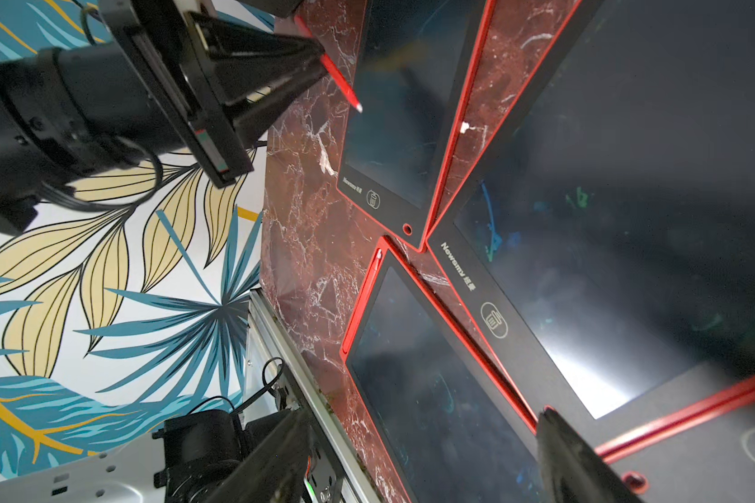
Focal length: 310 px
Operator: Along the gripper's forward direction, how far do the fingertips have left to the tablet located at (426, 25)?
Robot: 7.4 in
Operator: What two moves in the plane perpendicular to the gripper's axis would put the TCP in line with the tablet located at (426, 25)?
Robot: right by 0.1 in, then up by 4.9 in
